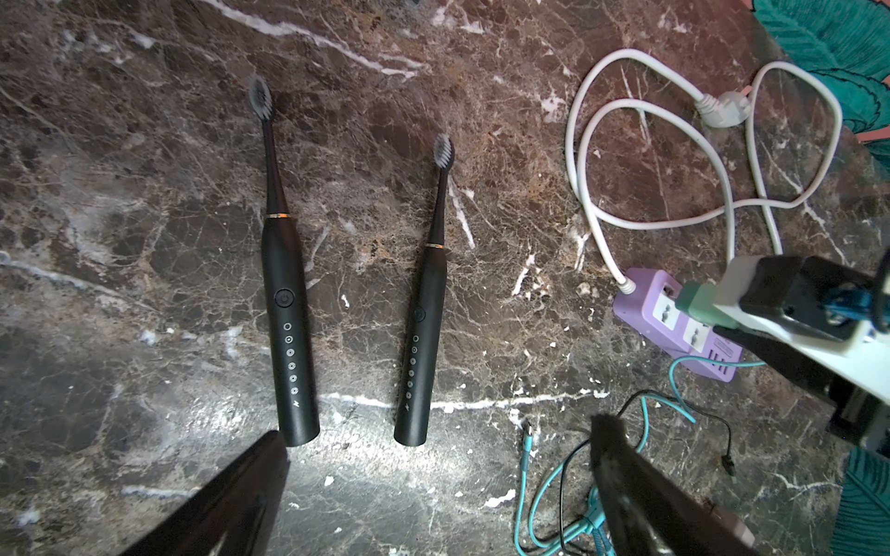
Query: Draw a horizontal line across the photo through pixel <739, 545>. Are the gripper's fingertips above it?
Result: Yes.
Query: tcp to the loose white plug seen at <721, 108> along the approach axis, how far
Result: 30.5 cm.
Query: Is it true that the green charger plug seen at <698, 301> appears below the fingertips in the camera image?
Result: No.
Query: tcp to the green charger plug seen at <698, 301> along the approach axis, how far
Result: 15.9 cm.
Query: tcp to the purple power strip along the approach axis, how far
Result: 18.5 cm.
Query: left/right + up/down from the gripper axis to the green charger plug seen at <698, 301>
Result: 21.8 cm to the right, 5.1 cm down.
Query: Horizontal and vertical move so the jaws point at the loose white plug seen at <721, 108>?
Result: 30.3 cm to the right, 8.2 cm up.
